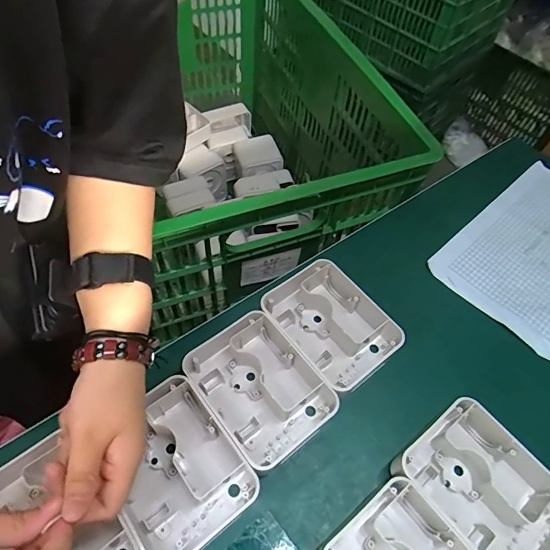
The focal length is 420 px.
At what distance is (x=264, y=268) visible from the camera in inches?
23.06

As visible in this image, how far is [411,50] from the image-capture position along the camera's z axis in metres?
1.24

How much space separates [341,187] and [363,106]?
0.22 meters

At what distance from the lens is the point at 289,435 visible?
39.0 centimetres

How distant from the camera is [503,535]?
1.148ft

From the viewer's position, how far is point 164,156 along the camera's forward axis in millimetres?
325

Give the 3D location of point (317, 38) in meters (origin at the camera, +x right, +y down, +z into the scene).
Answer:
(0.072, -0.400, 0.703)

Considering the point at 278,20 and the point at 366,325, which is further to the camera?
the point at 278,20

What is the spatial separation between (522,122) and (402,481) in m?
1.43

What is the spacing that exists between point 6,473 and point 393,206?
51.6cm

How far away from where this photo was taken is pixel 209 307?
0.62 m

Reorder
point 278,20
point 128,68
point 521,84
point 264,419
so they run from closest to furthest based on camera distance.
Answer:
point 128,68
point 264,419
point 278,20
point 521,84

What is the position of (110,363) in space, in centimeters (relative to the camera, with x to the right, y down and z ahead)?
(-10.9, 5.9, 27.5)

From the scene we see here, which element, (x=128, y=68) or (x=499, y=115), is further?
(x=499, y=115)

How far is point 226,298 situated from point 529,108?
1246mm

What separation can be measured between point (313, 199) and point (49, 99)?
1.055ft

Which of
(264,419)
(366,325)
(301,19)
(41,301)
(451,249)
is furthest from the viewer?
(301,19)

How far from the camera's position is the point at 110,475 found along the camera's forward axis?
271mm

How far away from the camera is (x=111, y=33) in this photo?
215 millimetres

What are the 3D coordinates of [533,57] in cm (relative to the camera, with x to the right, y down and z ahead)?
(80.4, -67.8, 129.9)

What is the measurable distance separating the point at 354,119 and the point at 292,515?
0.57 meters

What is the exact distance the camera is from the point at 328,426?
403 millimetres

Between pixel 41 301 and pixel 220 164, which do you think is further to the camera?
pixel 220 164
